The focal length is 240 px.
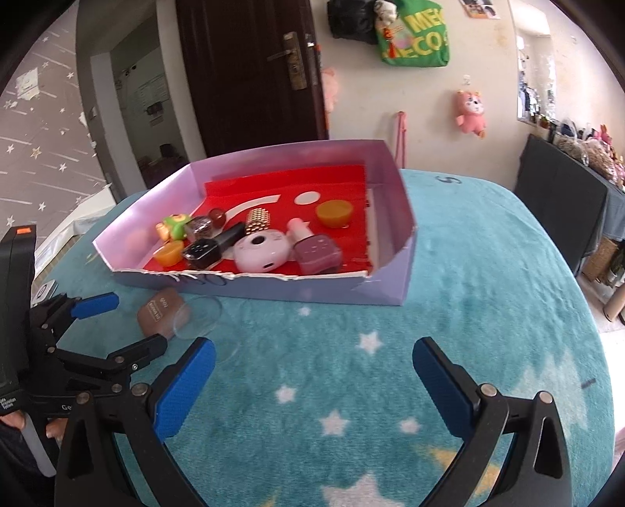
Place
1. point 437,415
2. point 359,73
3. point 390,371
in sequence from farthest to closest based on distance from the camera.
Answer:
point 359,73, point 390,371, point 437,415

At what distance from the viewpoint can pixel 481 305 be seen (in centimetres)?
14.8

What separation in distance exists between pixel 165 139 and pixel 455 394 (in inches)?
188.36

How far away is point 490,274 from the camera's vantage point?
0.550 ft

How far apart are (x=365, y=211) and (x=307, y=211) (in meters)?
0.067

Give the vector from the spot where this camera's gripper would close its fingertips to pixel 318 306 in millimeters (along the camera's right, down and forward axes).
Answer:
(2, -10, 43)

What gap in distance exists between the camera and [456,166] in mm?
1009

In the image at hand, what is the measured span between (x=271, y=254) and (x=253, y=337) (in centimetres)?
6.8

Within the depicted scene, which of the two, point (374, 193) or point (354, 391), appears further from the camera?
point (374, 193)

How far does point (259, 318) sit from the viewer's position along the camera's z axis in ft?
0.559

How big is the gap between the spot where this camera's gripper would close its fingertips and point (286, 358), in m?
0.030

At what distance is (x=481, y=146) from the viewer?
88.4 cm

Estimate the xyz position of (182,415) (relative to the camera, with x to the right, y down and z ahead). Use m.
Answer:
(-0.048, 0.053, 0.066)

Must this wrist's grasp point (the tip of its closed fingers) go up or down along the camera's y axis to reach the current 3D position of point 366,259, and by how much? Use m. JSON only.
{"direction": "up", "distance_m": 0.045}

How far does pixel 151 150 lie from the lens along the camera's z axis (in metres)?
3.367

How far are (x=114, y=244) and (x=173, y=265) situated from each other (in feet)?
0.293

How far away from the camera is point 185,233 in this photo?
10.10 inches

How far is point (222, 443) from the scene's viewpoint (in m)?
0.104

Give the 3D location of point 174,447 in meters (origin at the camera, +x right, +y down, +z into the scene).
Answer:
(-0.087, 0.110, 0.099)

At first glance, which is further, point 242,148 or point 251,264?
point 242,148

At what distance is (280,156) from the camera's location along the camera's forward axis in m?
0.301

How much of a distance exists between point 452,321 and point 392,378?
0.061m

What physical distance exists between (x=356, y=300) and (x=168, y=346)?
0.149m

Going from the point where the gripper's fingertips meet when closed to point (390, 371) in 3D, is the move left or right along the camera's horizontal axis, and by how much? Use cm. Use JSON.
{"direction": "right", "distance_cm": 4.4}

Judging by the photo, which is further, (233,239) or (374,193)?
(374,193)

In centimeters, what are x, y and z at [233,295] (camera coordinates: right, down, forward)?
(-6.3, 2.0, 18.2)

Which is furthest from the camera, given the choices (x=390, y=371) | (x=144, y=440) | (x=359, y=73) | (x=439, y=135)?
(x=439, y=135)
